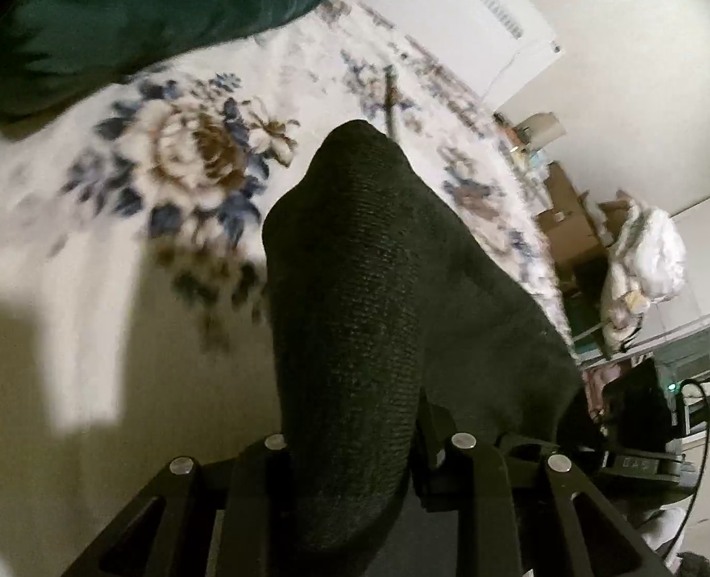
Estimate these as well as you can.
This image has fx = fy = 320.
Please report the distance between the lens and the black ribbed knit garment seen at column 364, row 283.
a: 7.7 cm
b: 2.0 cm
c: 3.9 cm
a: 7.7 cm
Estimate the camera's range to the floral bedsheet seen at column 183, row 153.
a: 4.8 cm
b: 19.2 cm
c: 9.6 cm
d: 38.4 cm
b: 19.2 cm
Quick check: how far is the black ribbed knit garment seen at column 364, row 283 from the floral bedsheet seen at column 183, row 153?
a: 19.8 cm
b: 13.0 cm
a: 19.8 cm
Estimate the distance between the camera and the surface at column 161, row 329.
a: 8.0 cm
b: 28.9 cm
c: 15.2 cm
c: 15.2 cm
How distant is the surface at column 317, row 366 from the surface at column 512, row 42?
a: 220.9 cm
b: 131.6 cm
b: 131.6 cm
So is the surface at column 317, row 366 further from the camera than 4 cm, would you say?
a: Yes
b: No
a: Yes
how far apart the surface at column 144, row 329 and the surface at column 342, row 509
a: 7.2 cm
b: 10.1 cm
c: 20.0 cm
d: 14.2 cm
d: 14.2 cm
